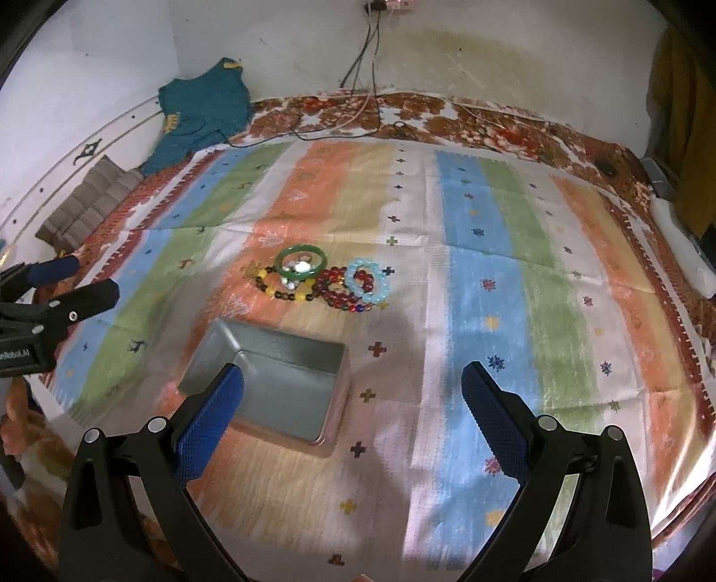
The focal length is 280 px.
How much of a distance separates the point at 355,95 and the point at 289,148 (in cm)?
43.3

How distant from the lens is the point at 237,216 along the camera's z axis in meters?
0.462

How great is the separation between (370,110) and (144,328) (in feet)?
2.859

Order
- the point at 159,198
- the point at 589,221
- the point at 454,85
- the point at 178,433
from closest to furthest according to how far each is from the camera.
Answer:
1. the point at 178,433
2. the point at 589,221
3. the point at 159,198
4. the point at 454,85

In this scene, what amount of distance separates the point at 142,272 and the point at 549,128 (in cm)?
125.2

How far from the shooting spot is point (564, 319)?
1.002 feet

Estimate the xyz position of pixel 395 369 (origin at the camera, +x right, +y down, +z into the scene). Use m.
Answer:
(0.040, 0.080, 0.279)

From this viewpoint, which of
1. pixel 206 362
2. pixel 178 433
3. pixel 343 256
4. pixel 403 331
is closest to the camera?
pixel 178 433

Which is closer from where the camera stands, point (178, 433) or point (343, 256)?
point (178, 433)

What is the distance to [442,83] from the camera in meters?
0.737

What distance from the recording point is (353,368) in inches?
11.27

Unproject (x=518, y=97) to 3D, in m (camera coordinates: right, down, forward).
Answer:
(0.584, -0.705, 0.681)

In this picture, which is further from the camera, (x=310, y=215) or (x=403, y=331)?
(x=310, y=215)

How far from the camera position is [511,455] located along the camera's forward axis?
2.51 inches

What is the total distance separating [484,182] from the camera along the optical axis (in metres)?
0.522

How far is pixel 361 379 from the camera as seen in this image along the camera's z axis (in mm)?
276

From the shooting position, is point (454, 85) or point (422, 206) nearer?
point (422, 206)

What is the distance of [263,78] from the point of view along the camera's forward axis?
83.0 centimetres

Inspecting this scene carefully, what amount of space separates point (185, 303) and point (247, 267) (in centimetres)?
10.6

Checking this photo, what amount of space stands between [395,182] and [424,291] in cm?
27.3

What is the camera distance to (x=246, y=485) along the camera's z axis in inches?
7.61

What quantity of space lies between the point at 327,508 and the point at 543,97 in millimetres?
1229

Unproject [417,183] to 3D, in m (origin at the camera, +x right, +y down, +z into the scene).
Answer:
(0.120, -0.217, 0.509)
